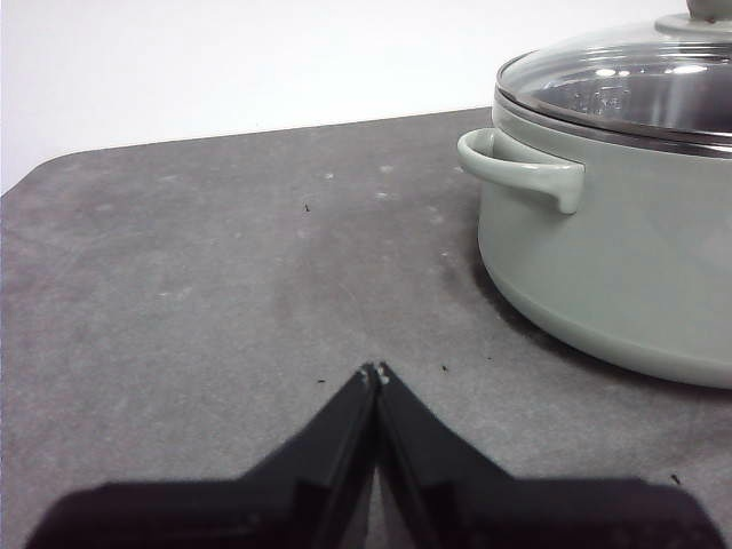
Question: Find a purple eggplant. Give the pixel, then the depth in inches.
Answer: not in the image

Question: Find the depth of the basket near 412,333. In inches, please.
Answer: basket not visible

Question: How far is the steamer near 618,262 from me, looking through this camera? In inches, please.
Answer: 9.8 inches

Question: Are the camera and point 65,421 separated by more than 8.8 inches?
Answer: yes

